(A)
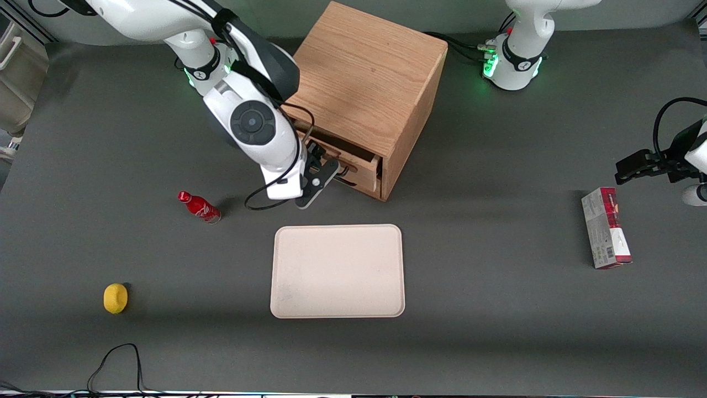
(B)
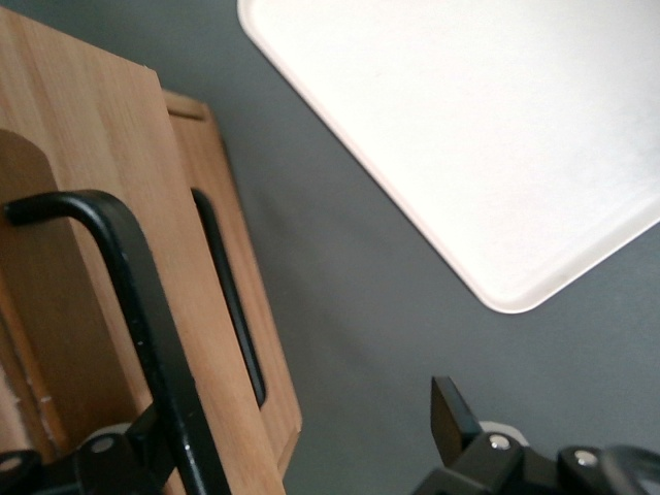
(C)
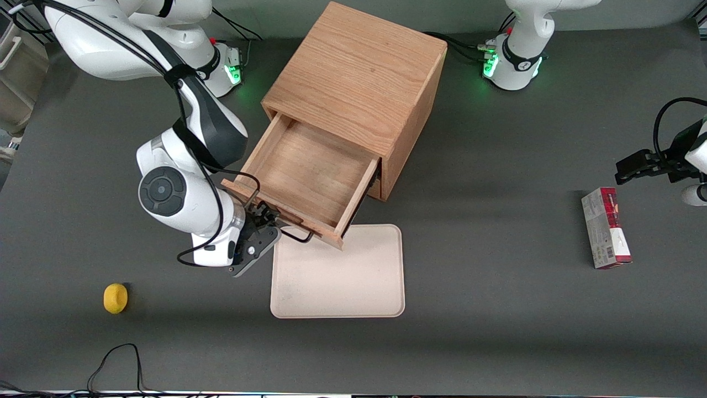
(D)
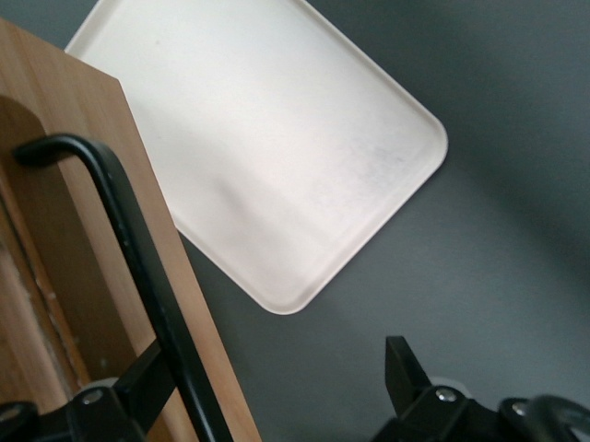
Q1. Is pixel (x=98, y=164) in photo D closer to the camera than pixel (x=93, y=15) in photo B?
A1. yep

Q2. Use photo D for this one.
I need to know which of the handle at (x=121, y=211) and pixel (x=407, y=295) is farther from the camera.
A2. pixel (x=407, y=295)

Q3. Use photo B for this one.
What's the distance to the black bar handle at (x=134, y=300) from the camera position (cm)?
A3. 11.0

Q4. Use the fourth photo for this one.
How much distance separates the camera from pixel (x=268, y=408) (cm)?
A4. 42.2

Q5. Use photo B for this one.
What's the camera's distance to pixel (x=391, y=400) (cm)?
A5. 41.2

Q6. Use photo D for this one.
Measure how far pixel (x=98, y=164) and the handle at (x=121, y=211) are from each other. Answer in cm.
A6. 1.9

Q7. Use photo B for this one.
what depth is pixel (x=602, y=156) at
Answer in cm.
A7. 33.5

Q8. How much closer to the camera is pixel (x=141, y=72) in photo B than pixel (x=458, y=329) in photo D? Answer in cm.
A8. 19.3

